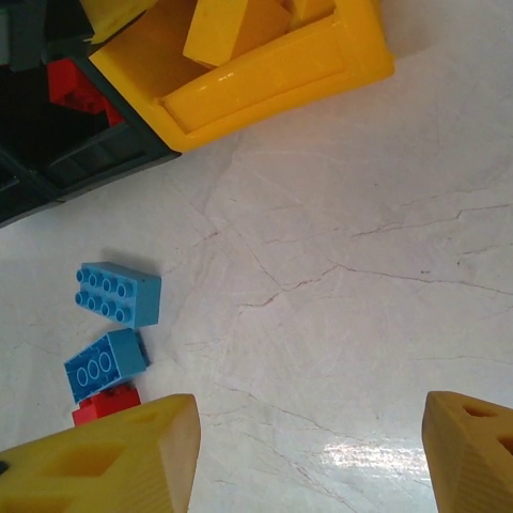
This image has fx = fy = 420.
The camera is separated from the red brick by 274 mm.
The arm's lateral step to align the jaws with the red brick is 132 mm to the left.
